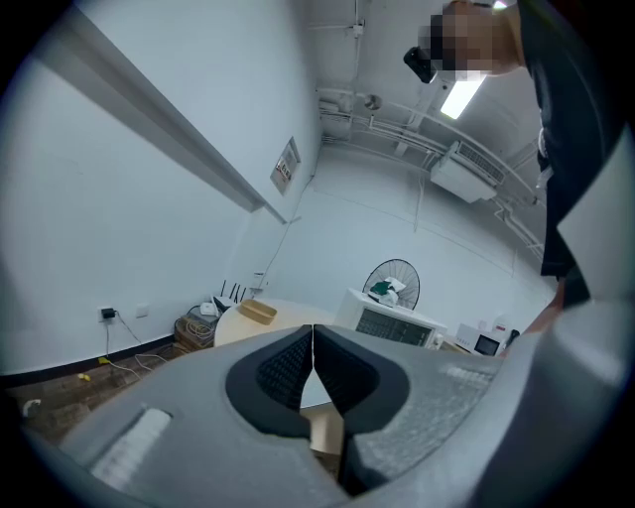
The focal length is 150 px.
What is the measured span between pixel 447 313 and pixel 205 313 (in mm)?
3043

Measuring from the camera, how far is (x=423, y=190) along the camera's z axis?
2.02 meters

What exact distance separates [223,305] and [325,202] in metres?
1.88

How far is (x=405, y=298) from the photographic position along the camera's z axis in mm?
1544

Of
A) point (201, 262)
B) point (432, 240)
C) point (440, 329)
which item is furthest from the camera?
point (432, 240)

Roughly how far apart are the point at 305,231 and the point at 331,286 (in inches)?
34.29

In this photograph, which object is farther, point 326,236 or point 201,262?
point 326,236

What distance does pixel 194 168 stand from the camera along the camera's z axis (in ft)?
2.46

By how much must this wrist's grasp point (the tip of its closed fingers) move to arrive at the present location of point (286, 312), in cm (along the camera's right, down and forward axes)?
(-17.1, 30.4, 74.5)

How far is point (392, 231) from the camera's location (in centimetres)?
203.7

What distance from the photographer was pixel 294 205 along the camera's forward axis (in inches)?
82.99

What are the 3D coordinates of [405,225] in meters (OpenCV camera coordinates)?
(1.370, -0.398, 2.023)

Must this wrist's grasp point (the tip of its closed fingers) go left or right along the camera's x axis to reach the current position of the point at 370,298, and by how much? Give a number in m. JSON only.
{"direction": "right", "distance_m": 0.237}

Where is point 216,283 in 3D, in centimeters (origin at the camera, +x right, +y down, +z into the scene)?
(-94.9, 30.5, 131.4)

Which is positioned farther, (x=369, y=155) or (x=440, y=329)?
(x=369, y=155)

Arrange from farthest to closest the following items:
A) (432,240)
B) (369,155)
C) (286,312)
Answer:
(369,155) → (432,240) → (286,312)

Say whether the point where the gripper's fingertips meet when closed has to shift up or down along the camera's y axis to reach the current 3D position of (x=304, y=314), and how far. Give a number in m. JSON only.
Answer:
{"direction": "down", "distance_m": 0.345}

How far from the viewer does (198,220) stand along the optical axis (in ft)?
3.07

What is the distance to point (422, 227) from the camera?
1.98m

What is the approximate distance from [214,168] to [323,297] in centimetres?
188.3

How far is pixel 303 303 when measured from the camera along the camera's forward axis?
2046 millimetres

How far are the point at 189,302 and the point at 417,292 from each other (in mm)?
2329

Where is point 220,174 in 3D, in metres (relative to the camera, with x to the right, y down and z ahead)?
(-0.702, -0.594, 0.958)

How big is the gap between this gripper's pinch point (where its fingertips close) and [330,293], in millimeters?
1993

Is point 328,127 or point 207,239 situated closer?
point 207,239

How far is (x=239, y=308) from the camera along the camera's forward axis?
2.039 feet

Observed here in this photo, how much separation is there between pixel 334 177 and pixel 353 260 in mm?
1357
